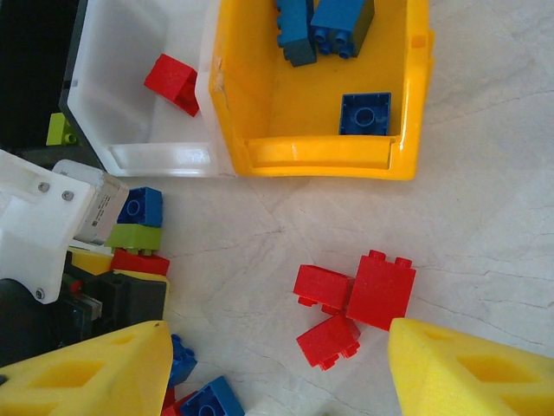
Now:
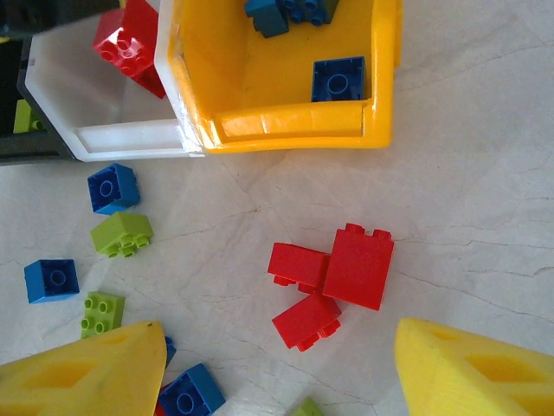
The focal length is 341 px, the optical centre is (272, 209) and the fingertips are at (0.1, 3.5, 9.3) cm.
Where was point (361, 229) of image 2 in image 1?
[383, 255]
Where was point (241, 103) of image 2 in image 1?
[270, 128]
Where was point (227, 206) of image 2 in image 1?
[251, 225]
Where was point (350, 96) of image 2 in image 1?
[376, 130]
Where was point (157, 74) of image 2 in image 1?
[196, 102]
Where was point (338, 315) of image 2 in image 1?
[358, 337]
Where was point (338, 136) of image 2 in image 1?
[364, 167]
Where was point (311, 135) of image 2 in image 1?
[338, 165]
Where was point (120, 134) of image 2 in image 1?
[153, 153]
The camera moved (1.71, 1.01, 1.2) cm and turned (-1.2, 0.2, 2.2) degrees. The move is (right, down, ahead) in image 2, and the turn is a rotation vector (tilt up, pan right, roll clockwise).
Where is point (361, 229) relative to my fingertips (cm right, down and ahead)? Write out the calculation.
In image 1: (383, 255)
Lens distortion: small
Without the rotation = (383, 255) rotated by (1.2, -0.2, -2.2) degrees = (383, 243)
Parallax in x = 383 - 361 = 22 px
Pixels from centre = 383 - 272 = 111 px
Depth = (focal length * move right - pixels from centre * move ahead) / parallax = (341 * 1.71 - 111 * 1.2) / 22 = (583.11 - 133.2) / 22 = 449.91 / 22 = 20.5 cm
Right of the camera = (x - centre x) * depth / focal length = (361 - 272) * 20.5 / 341 = 5.4 cm
Down from the camera = (y - centre y) * depth / focal length = (229 - 209) * 20.5 / 341 = 1.2 cm
Offset = (right, down, depth) - fingertips = (5.4, 1.2, 20.5) - (0.1, 3.5, 9.3) = (5.3, -2.3, 11.2) cm
Between the fingers? no
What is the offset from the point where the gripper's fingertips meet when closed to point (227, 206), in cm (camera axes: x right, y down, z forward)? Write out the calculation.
In image 1: (251, 225)
Lens distortion: small
Without the rotation = (251, 225) rotated by (1.2, -0.2, -2.2) degrees = (250, 219)
Parallax in x = 250 - 227 = 23 px
Pixels from centre = 250 - 272 = -22 px
Depth = (focal length * move right - pixels from centre * move ahead) / parallax = (341 * 1.71 - (-22) * 1.2) / 23 = (583.11 - (-26.4)) / 23 = 609.51 / 23 = 26.5 cm
Right of the camera = (x - centre x) * depth / focal length = (227 - 272) * 26.5 / 341 = -3.5 cm
Down from the camera = (y - centre y) * depth / focal length = (206 - 209) * 26.5 / 341 = -0.2 cm
Offset = (right, down, depth) - fingertips = (-3.5, -0.2, 26.5) - (0.1, 3.5, 9.3) = (-3.6, -3.7, 17.2) cm
Between the fingers? no
